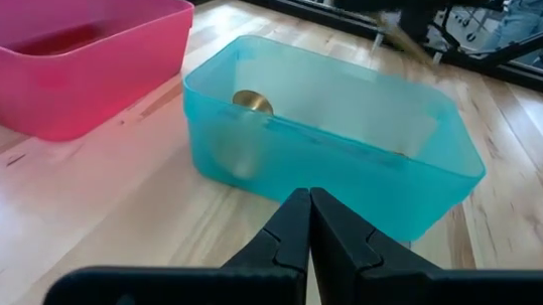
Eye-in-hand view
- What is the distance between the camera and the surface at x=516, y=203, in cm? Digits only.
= 27.5
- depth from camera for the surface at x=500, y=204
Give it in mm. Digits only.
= 271
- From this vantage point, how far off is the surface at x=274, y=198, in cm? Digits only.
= 22.5
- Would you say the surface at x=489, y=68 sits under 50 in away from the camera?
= Yes
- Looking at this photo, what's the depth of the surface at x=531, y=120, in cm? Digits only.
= 43.6
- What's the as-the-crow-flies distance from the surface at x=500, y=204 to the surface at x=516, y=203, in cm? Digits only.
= 1.8
